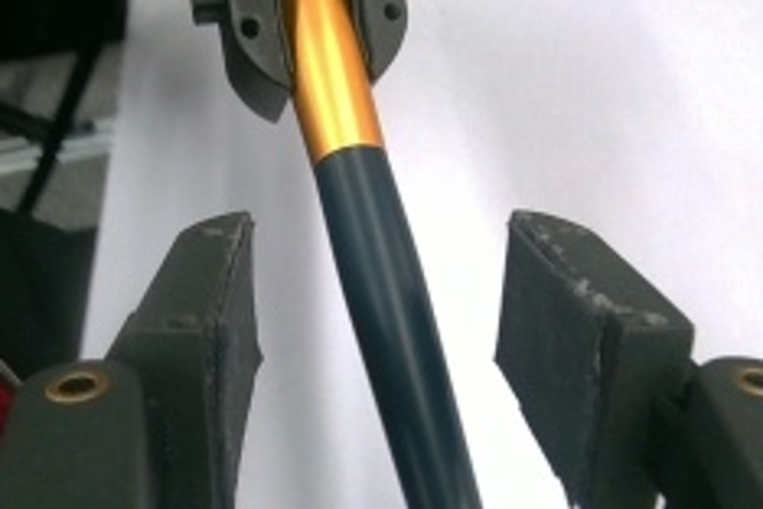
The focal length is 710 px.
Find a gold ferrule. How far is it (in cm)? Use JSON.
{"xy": [334, 106], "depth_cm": 10.2}
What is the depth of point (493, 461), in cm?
19.7
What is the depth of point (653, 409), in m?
0.08
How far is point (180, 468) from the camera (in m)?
0.08
